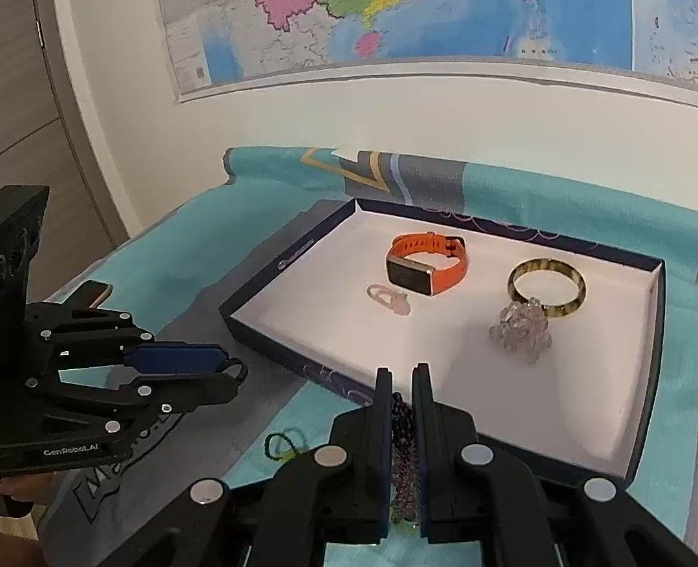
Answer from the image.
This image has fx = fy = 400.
Prompt: Would you say pixel <218, 561> or pixel <498, 286> is farther from the camera? Answer in JSON.
Response: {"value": "pixel <498, 286>"}

Prompt: Please report the distance between the lens and pixel <121, 198>. In centimetres, please. Answer in JSON.
Response: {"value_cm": 130.0}

Prompt: Determine whether pixel <653, 151> or pixel <218, 161> is closer to the camera. Answer in JSON.
Response: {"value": "pixel <653, 151>"}

Prompt: What's the spatial distance between pixel <218, 161> and pixel <236, 449> (centimetres)? Answer in JSON.
Response: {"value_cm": 63.3}

Prompt: Where along the depth axis is pixel <634, 2>, counting from the camera (centimetres)? Answer in JSON.
Response: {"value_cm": 19.2}

Prompt: Give me the depth of pixel <236, 449>. In centimetres, please. Answer in JSON.
Response: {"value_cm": 23.3}

Prompt: Give the 3D distance separating pixel <498, 286> and pixel <218, 561>. In centimetres, please. Answer in JSON.
Response: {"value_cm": 28.0}

